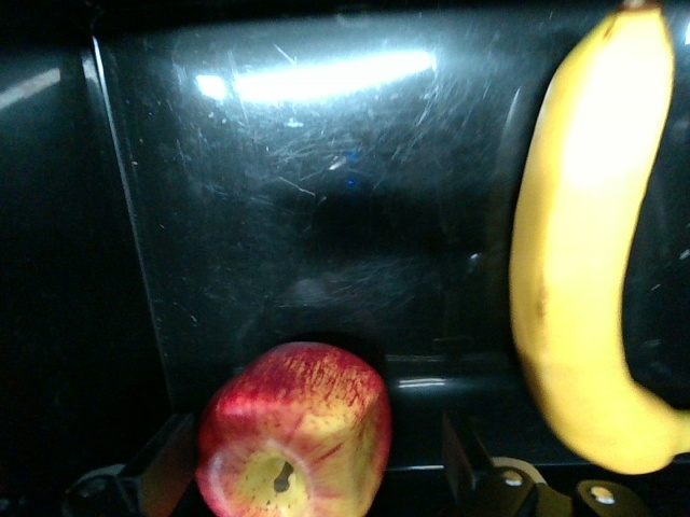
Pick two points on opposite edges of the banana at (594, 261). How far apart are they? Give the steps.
Actual span ≈ 17.4 cm
Endpoints: (585, 37), (604, 467)
Apparent span = √((604 − 585)² + (467 − 37)²) = 430 px
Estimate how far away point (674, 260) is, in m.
0.178
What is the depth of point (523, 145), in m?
0.167
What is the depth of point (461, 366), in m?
0.197
